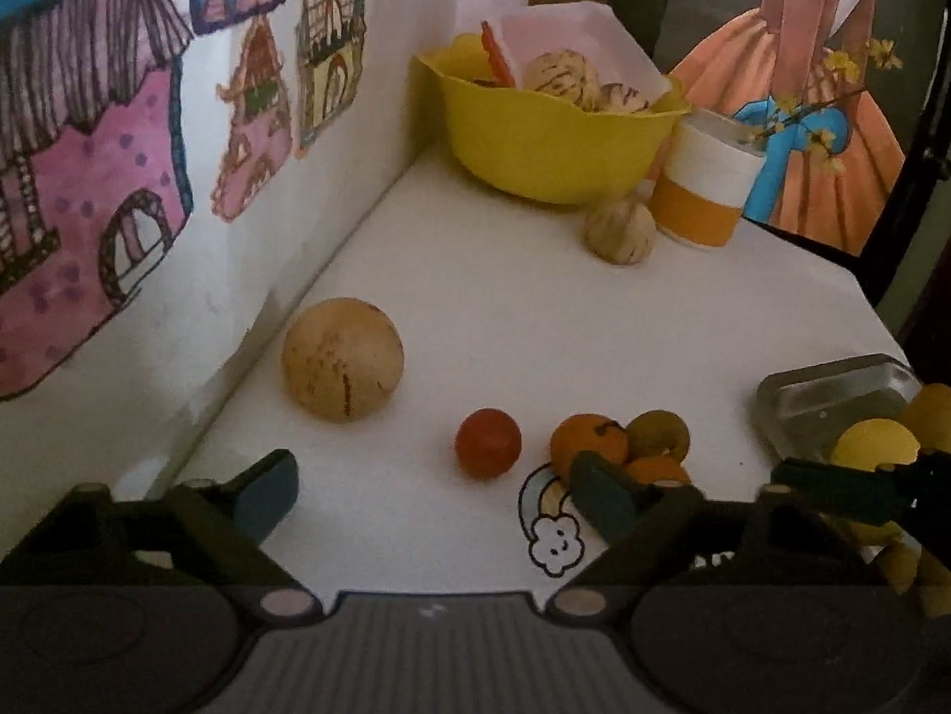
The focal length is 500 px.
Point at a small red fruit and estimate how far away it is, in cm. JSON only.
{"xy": [488, 443], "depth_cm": 16.9}
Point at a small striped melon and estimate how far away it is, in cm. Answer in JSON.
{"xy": [620, 232], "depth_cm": 30.0}
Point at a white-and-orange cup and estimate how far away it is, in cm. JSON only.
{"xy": [707, 185], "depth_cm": 32.8}
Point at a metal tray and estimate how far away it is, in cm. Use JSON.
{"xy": [835, 394], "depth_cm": 23.4}
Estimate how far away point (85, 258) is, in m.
0.086
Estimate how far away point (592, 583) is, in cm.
6.1
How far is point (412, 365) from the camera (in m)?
0.218
